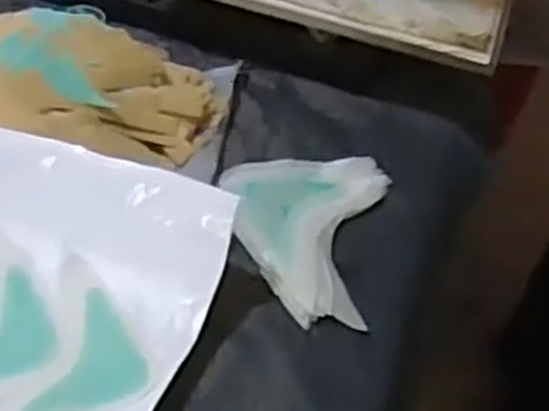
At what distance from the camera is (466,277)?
81.98 inches

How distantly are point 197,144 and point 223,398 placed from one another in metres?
0.29

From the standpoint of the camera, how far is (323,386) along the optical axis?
0.70 metres

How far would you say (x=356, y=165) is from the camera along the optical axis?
0.87 meters

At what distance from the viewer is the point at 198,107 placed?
884 millimetres

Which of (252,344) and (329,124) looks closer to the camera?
(252,344)

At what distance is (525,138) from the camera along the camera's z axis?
197.2 centimetres

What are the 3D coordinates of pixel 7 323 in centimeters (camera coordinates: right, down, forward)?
(-21.5, 9.5, 68.7)

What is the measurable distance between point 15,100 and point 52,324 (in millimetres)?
227

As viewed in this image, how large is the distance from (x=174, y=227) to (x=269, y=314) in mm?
116

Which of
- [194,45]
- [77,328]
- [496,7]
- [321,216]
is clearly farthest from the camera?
[194,45]

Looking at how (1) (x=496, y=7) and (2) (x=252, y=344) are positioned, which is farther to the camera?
(1) (x=496, y=7)

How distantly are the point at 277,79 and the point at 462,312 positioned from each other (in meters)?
1.25

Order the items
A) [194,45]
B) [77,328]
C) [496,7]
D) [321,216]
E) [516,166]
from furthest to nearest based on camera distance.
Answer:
1. [516,166]
2. [194,45]
3. [496,7]
4. [321,216]
5. [77,328]

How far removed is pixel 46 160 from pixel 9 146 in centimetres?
4.0

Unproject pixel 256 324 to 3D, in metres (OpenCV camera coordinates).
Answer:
(-0.016, 0.102, 0.740)

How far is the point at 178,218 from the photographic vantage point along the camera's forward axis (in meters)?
0.71

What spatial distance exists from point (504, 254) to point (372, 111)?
1202 mm

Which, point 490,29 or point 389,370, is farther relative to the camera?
point 490,29

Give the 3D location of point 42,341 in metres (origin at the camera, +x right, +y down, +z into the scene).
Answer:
(-0.183, 0.108, 0.676)

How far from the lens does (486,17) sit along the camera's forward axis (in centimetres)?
88.0

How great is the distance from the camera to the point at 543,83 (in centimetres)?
192.6

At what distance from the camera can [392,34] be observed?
2.852ft
